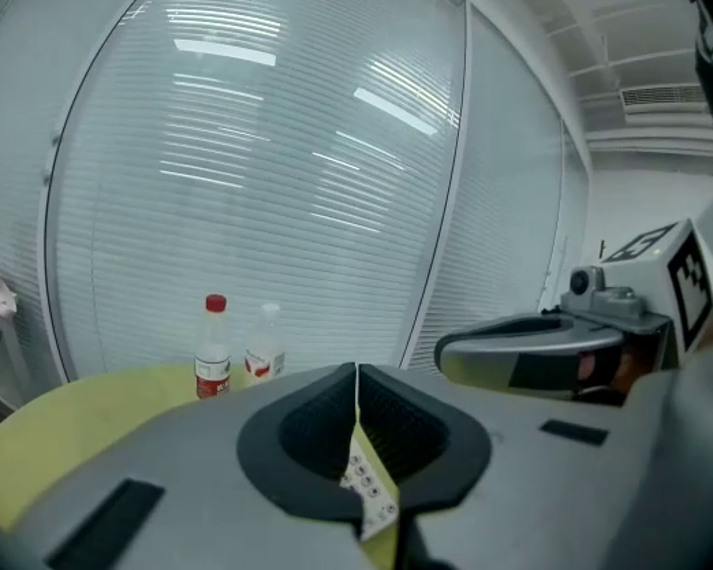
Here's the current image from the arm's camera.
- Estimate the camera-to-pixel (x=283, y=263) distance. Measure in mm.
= 484
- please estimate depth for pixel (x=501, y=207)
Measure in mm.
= 712
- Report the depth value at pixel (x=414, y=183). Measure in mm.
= 550
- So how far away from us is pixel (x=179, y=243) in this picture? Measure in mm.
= 373
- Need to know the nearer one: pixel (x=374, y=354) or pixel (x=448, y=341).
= pixel (x=448, y=341)
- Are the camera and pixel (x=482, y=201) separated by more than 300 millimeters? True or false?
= true
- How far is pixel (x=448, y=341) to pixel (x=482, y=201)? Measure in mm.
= 756
